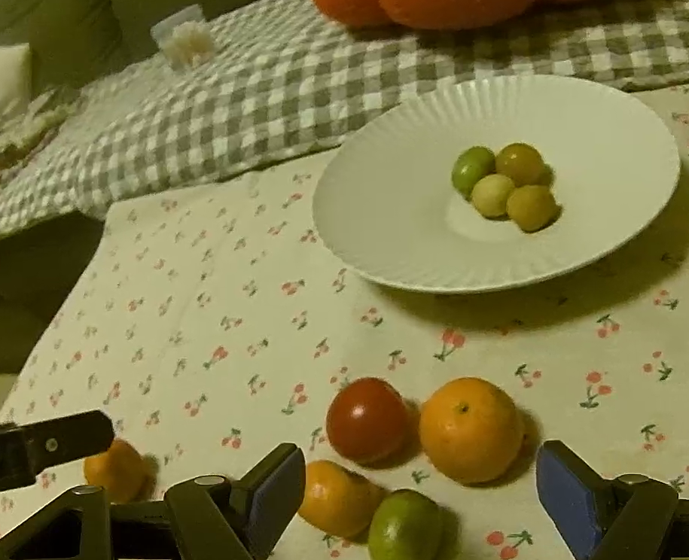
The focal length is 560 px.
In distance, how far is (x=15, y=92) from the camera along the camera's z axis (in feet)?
3.581

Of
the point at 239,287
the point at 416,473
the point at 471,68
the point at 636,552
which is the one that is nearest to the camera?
the point at 636,552

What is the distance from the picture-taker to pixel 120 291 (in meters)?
0.457

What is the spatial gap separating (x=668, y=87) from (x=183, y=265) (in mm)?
395

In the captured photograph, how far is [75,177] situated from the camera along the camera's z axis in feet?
2.004

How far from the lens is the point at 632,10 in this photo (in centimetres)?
37.8

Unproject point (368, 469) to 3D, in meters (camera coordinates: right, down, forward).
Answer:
(0.009, 0.083, 0.239)

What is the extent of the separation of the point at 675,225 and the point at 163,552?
0.291m

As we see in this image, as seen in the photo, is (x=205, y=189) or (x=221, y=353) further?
(x=205, y=189)

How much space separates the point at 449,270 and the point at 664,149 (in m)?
0.138

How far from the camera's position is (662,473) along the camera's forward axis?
0.585 ft

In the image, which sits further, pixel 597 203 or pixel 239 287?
pixel 239 287

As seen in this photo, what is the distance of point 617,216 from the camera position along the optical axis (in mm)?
254

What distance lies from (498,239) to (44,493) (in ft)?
1.091

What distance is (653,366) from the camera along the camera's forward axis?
213 millimetres

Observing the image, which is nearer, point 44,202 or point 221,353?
point 221,353

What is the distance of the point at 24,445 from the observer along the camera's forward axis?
0.182m

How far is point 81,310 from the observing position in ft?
1.536

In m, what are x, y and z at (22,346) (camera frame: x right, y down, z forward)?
(-0.626, 0.115, 0.951)

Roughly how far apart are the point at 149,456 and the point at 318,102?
0.314 m

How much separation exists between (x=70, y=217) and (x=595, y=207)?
589 mm

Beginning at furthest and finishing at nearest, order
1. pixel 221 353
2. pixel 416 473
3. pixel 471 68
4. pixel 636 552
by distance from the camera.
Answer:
pixel 471 68
pixel 221 353
pixel 416 473
pixel 636 552

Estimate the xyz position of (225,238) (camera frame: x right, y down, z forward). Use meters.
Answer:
(-0.096, -0.034, 0.445)
